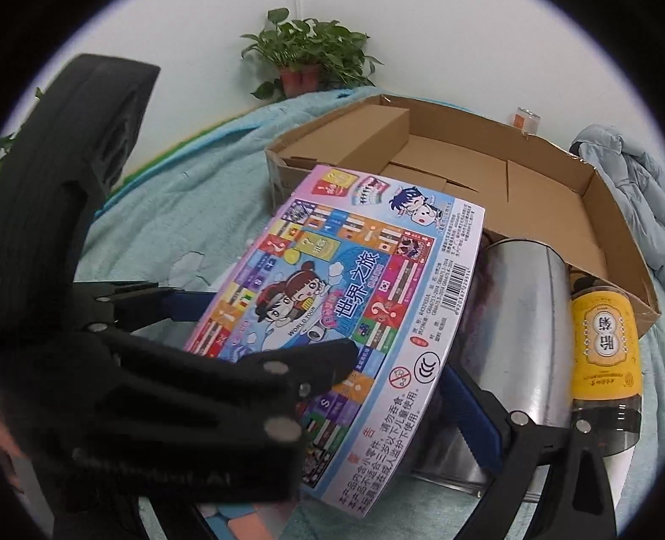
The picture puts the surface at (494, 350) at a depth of 0.10 meters.
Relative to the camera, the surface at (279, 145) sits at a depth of 0.26 meters.
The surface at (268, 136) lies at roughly 0.44 meters from the camera.
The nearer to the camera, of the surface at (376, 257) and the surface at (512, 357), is the surface at (512, 357).
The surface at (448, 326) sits 0.11 meters from the camera.
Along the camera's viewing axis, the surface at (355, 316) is 0.12 meters out.
